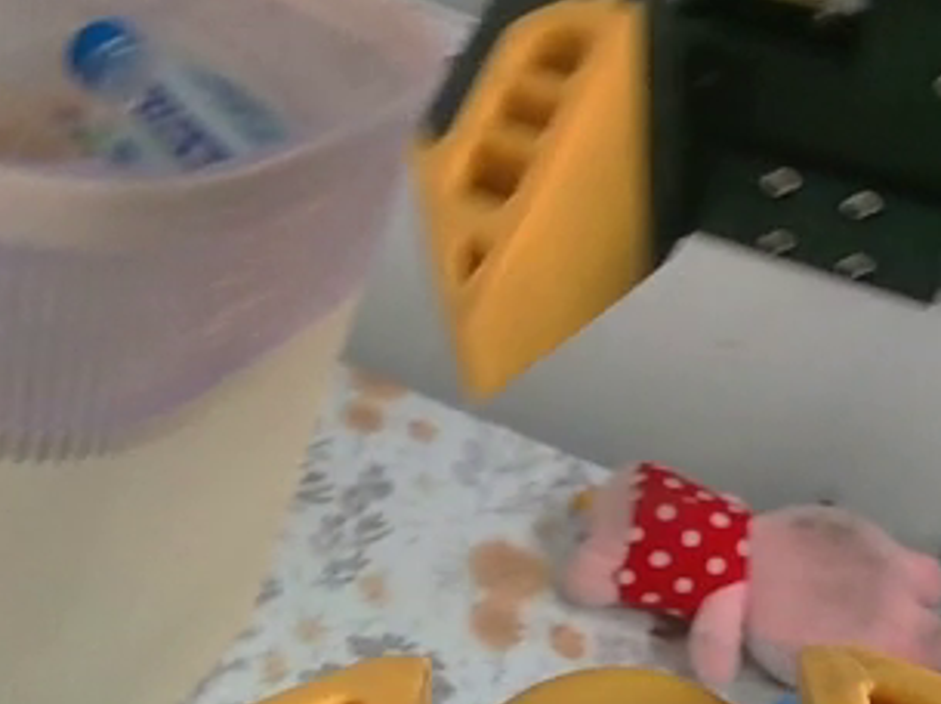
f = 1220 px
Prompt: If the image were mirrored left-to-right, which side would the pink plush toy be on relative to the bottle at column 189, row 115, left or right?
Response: left

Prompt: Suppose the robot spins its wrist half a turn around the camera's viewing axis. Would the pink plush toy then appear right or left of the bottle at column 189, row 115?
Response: left

